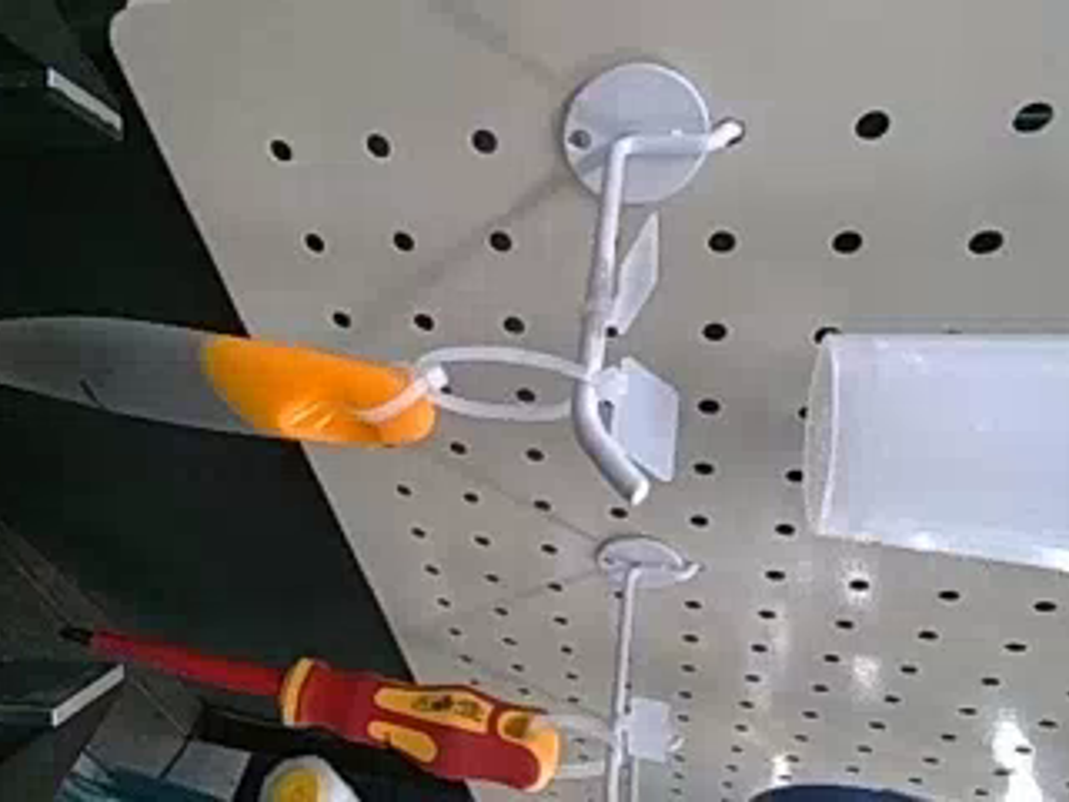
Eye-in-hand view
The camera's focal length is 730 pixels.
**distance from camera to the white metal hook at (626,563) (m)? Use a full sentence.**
The camera is separated from the white metal hook at (626,563) by 0.286 metres.

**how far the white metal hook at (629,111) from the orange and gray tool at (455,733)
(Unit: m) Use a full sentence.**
Between the white metal hook at (629,111) and the orange and gray tool at (455,733), the distance is 0.200 metres.

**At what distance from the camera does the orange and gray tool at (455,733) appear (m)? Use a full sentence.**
Relative to the camera, the orange and gray tool at (455,733) sits at a depth of 0.245 metres.

